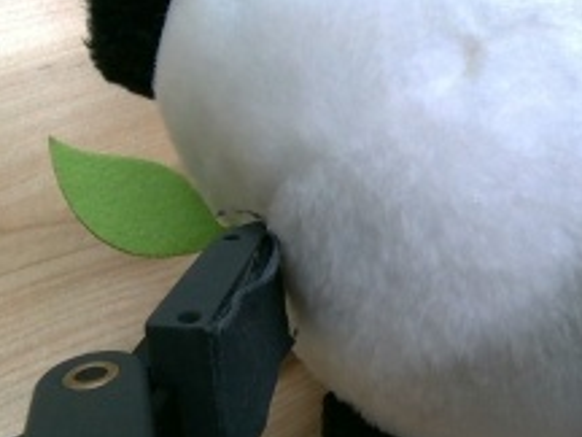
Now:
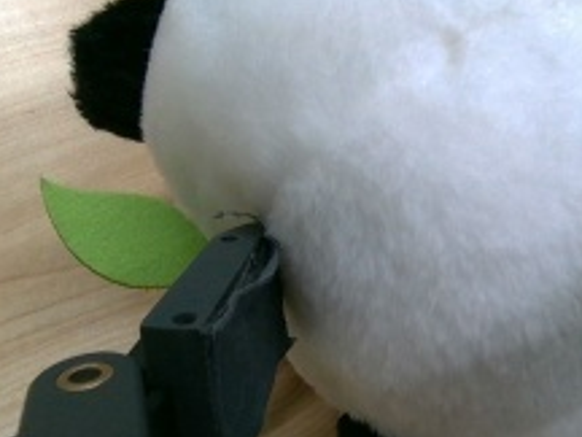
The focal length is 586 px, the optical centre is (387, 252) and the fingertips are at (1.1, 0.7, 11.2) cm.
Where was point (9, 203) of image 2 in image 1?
[24, 155]
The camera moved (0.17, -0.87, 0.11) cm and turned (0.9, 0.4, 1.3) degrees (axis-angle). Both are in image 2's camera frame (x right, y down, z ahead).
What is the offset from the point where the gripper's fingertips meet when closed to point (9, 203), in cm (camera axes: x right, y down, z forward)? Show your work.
In image 1: (24, 155)
Lens distortion: small
With the camera's turn undone = (24, 155) rotated by (-0.9, -0.4, -1.3) degrees = (17, 172)
Parallax in y = 172 - 203 = -31 px
Pixels from centre = 172 - 252 = -80 px
Depth = (focal length · move down - pixels from centre · move ahead) / parallax = (586 · (-0.87) - (-80) · 0.11) / (-31) = (-509.82 - (-8.8)) / (-31) = -501.02 / (-31) = 16.2 cm
Right of the camera ≈ -10.6 cm
Down from the camera ≈ -1.4 cm
Offset = (right, down, depth) - fingertips = (-10.6, -1.4, 16.2) - (1.1, 0.7, 11.2) = (-11.7, -2.1, 5.0) cm
Would the fingertips close on that exact spot? no
